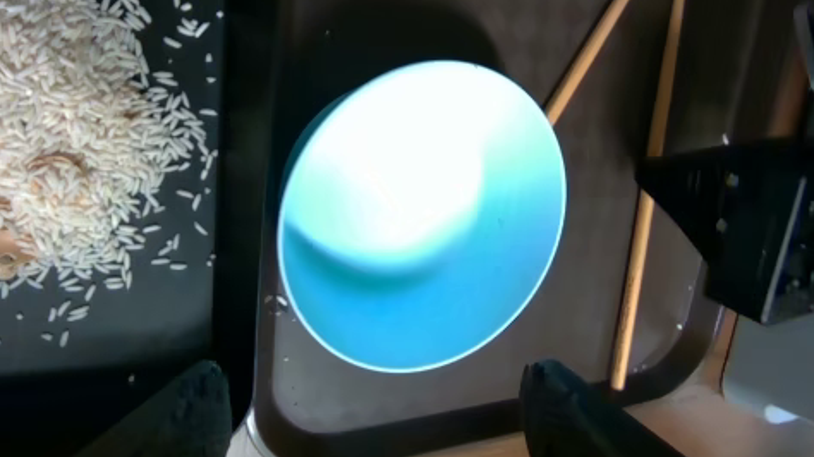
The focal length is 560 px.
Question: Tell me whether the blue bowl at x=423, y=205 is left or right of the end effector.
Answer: Should be right.

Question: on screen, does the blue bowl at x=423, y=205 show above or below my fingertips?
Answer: The blue bowl at x=423, y=205 appears above the fingertips in the picture.

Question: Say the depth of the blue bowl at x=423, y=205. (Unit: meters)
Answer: Around 0.253m.

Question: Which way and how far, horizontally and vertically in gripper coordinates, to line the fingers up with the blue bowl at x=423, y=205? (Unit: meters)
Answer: It's 0.024m right and 0.044m down in the gripper's frame.

